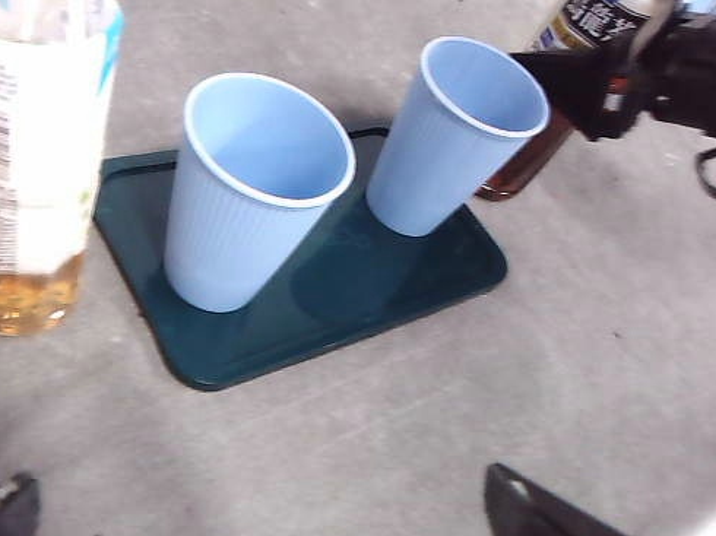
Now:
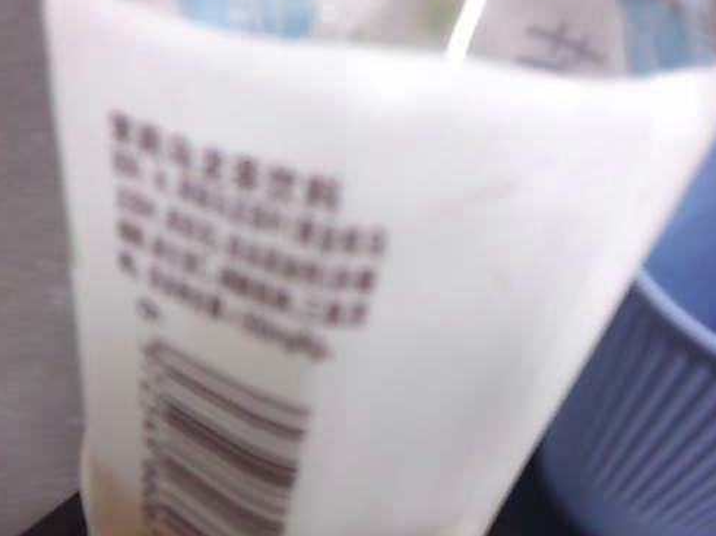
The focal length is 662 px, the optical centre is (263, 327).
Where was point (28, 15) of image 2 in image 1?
out of view
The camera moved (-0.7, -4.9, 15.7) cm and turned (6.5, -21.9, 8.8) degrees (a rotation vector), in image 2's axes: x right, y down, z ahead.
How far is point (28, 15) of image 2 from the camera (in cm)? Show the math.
Same point in image 1: out of view, so can't triangulate
Estimated depth ≈ 46.5 cm
